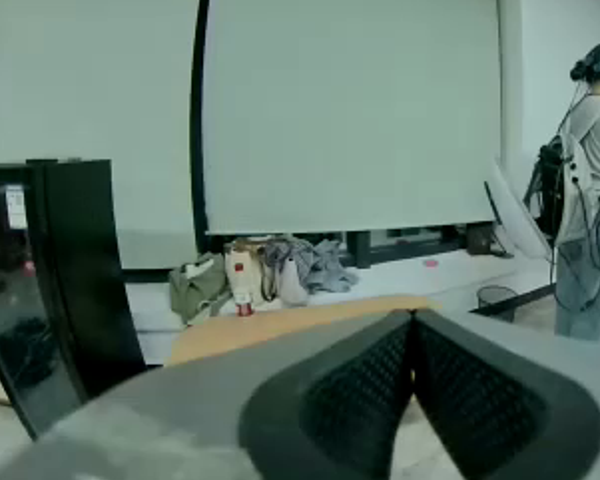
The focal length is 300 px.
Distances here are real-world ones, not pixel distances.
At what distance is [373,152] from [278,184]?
51.3cm

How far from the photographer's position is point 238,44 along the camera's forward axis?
1.28m

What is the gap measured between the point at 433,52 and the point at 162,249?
1743 millimetres

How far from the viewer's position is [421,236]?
1919 mm

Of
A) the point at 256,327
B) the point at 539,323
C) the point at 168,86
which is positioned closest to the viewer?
the point at 256,327

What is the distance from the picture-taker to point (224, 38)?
1.27m

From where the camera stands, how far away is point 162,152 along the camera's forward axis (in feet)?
4.55

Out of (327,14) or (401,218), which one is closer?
(327,14)

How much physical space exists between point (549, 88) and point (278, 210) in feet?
5.78

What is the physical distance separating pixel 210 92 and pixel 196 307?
3.165ft

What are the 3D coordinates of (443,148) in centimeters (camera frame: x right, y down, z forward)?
(77.5, -48.7, 145.7)

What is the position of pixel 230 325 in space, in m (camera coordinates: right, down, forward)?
(-0.258, 0.313, 1.169)

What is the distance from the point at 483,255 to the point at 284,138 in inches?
54.47

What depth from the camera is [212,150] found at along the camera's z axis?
145.7 cm

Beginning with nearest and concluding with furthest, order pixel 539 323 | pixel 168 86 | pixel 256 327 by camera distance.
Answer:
1. pixel 256 327
2. pixel 168 86
3. pixel 539 323

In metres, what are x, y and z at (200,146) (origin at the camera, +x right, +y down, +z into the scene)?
(-0.498, -0.429, 1.452)

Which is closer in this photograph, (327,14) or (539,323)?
(327,14)

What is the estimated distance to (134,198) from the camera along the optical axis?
1.44 m

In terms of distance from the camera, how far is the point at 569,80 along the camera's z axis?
3.928 feet

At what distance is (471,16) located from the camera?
3.984 feet

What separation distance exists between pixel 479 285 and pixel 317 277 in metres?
0.87

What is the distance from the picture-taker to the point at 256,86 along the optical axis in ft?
4.44
